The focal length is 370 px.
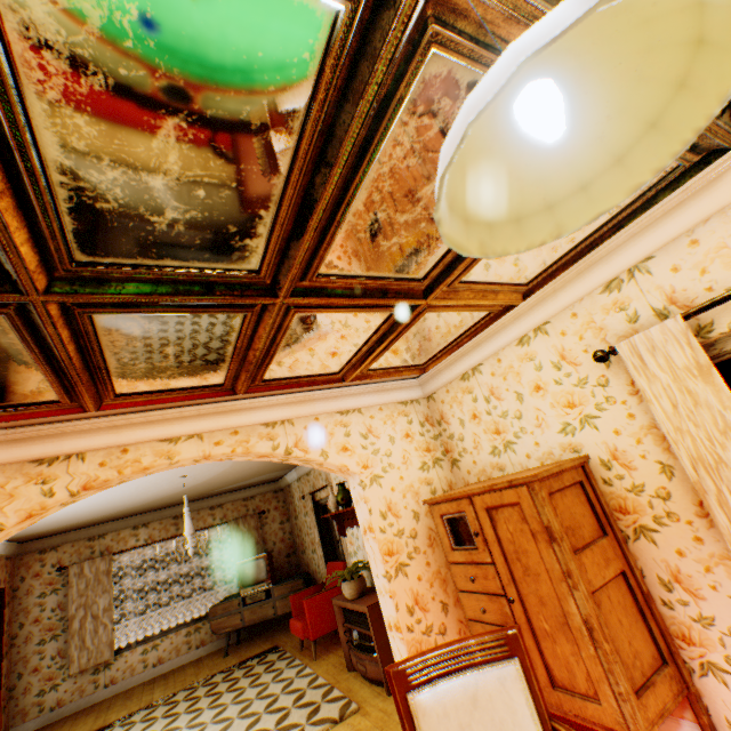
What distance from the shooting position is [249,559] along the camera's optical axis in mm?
7977

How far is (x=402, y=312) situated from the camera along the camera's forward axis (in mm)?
2582

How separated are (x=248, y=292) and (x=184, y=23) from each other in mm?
1078

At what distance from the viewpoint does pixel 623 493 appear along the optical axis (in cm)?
262

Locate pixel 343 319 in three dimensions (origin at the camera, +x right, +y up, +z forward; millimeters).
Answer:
(-149, 310, 2453)

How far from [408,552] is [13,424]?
3.33 meters

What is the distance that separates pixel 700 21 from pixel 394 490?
3.68 m

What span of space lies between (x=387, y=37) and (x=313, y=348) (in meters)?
1.99

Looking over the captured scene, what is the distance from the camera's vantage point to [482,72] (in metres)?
1.15

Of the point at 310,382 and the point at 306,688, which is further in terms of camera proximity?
the point at 306,688

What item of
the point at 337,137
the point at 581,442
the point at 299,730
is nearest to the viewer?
the point at 337,137

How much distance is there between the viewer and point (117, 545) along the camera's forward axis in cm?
804

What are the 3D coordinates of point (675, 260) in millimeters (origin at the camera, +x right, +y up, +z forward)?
(1914, 645, 2256)

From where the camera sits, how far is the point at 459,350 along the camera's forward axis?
372 cm

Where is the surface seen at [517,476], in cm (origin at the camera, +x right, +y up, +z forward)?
(109, -80, 261)

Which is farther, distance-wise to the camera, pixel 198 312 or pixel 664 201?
pixel 664 201

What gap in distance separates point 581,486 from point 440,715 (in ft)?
5.92

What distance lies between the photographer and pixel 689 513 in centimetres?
230

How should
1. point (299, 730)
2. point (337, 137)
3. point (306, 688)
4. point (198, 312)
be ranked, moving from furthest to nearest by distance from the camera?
point (306, 688)
point (299, 730)
point (198, 312)
point (337, 137)

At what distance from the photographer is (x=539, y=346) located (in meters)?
3.09

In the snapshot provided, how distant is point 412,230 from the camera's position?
1.80 meters

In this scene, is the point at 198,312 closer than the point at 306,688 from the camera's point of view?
Yes

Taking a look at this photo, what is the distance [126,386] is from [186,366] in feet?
1.45
